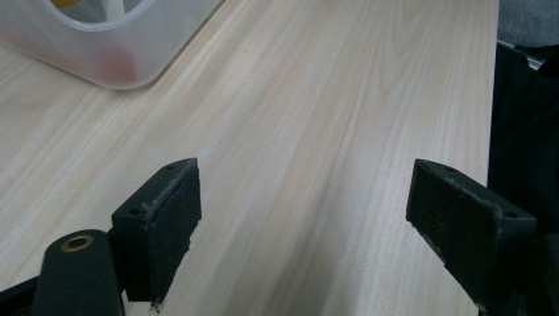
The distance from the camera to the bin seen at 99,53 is 12.5 centimeters.
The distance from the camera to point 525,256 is 6.2 centimeters.
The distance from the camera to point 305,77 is 18.0 centimeters.
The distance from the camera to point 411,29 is 20.9 centimeters.
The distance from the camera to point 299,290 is 12.6 centimeters.
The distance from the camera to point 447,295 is 13.1 centimeters.
